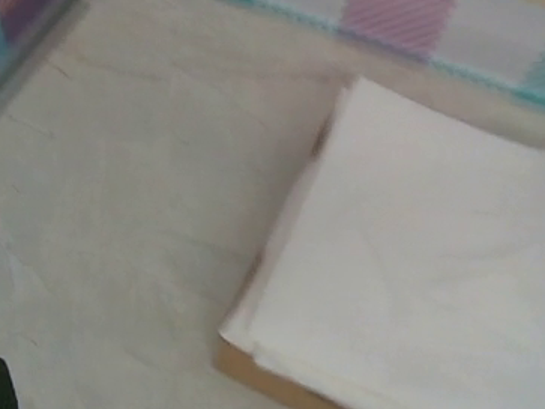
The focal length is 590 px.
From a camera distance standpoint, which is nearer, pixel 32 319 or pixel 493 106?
pixel 32 319

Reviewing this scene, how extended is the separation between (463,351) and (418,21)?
308 millimetres

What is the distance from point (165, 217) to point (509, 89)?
0.337 meters

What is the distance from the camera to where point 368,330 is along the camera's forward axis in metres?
0.318

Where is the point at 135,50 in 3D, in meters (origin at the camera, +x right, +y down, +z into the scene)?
(-0.112, -0.126, 0.479)

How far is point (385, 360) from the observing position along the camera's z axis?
0.311 metres

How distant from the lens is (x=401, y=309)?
327 mm

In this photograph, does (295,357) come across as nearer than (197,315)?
Yes

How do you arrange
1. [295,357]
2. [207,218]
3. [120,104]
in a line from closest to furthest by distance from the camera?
1. [295,357]
2. [207,218]
3. [120,104]

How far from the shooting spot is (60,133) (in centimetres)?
43.1

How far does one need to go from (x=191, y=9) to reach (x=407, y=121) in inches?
9.12

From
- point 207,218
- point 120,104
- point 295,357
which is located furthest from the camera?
point 120,104

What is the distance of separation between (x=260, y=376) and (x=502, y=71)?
359mm

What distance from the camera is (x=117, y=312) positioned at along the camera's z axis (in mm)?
370

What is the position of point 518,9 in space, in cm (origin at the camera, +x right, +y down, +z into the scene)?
(20.2, -15.9, 46.5)

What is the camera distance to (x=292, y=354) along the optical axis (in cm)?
30.7

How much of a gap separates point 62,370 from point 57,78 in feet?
0.734

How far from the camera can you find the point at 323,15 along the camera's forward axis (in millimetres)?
537

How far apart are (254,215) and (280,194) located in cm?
2.6

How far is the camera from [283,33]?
51.2 cm

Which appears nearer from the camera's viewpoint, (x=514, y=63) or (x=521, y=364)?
(x=521, y=364)

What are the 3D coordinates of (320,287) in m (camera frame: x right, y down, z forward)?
(0.027, 0.045, 0.327)

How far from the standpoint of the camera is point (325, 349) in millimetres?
310
